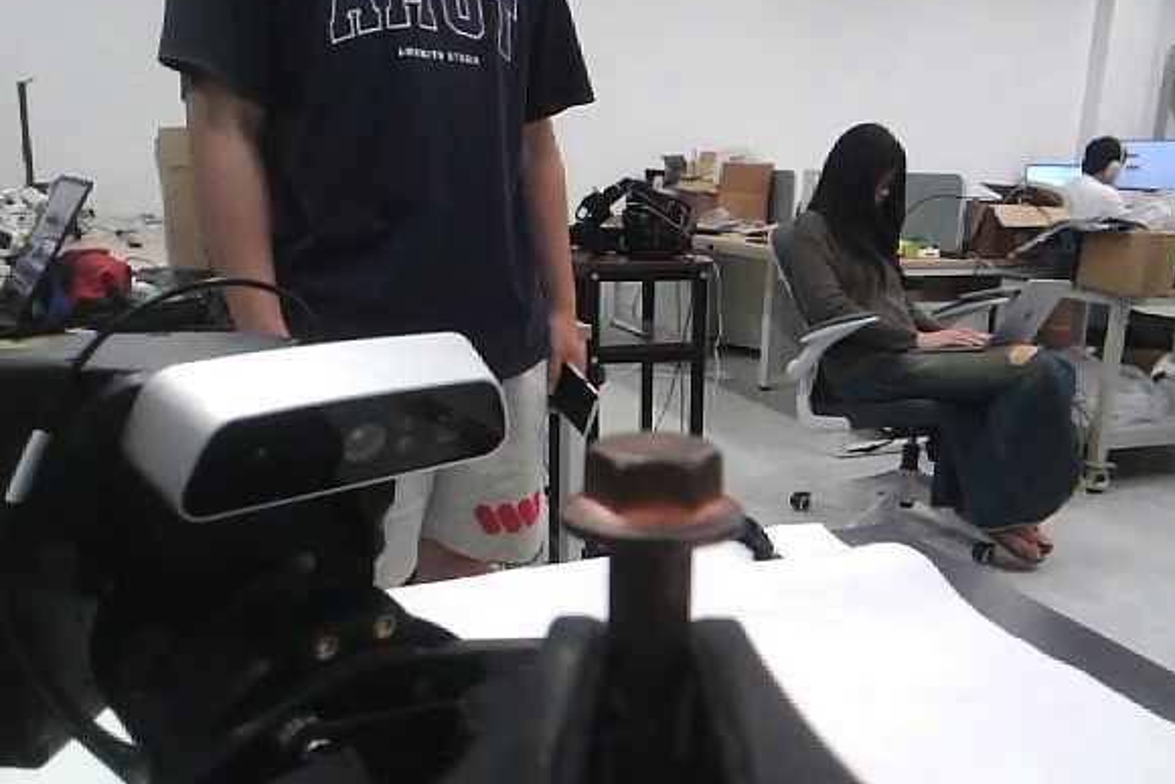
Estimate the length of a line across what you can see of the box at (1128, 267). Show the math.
Real size ≈ 20.9 cm
Opposite edges: (1128, 231), (1128, 294)
Size in the image = 294 - 231 = 63 px
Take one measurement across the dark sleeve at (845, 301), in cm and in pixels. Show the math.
Real size ≈ 46.0 cm
Opposite edges: (786, 258), (909, 348)
Size in the image = √((909 - 786)² + (348 - 258)²) = 152 px
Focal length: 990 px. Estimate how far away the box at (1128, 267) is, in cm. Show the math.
Distance = focal length · real size / size in the image = 990 · 20.9 / 63 = 328.4 cm
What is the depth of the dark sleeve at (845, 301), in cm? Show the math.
Distance = focal length · real size / size in the image = 990 · 46.0 / 152 = 299.6 cm
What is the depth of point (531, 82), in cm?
133.0
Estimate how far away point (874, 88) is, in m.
5.325
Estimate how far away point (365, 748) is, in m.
0.196
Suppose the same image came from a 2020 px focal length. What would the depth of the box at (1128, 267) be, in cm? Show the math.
Distance = focal length · real size / size in the image = 2020 · 20.9 / 63 = 670.1 cm
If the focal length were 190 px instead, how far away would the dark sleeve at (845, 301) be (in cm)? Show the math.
Distance = focal length · real size / size in the image = 190 · 46.0 / 152 = 57.5 cm
